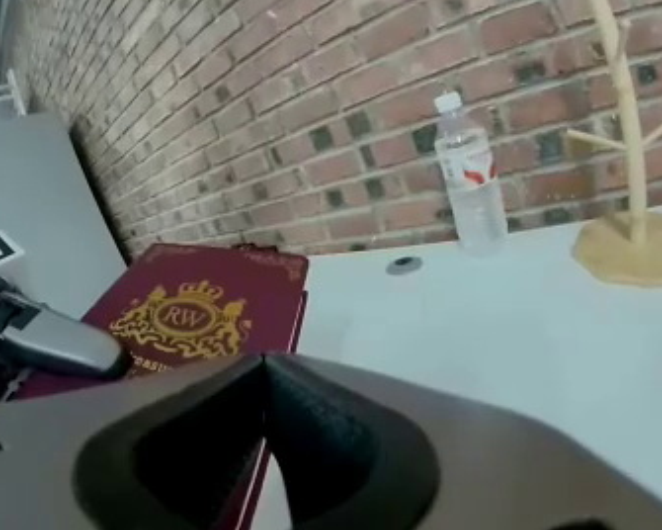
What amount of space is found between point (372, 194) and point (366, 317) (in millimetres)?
237

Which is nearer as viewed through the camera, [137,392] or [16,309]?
[137,392]

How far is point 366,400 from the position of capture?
8.4 centimetres

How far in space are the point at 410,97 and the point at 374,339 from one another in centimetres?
35.6

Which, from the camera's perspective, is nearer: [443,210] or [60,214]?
[443,210]

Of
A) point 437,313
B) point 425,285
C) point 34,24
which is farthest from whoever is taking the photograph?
point 34,24

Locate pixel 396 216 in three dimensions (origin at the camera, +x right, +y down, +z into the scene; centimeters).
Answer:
(12.0, -8.5, 54.6)

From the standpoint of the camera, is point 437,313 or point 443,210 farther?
point 443,210

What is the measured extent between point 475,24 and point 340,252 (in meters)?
0.471

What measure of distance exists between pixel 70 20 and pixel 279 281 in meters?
1.286

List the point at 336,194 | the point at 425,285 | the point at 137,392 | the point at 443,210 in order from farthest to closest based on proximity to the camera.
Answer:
the point at 336,194 > the point at 443,210 > the point at 425,285 > the point at 137,392

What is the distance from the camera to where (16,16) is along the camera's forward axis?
2.233 ft

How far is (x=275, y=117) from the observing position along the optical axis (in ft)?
1.733

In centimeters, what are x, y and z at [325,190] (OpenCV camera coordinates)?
(-0.9, -14.4, 57.6)

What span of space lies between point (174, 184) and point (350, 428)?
0.861 meters

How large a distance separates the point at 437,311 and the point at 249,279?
0.257 m

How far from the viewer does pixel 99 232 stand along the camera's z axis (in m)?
0.950

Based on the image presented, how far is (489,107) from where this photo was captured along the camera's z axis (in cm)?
38.9

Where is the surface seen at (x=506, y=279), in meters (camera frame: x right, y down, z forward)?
(0.221, 0.024, 0.368)

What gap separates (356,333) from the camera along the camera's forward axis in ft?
1.273

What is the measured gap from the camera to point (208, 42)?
0.482 metres

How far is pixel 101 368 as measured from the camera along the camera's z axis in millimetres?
133

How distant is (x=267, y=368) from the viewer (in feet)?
0.345
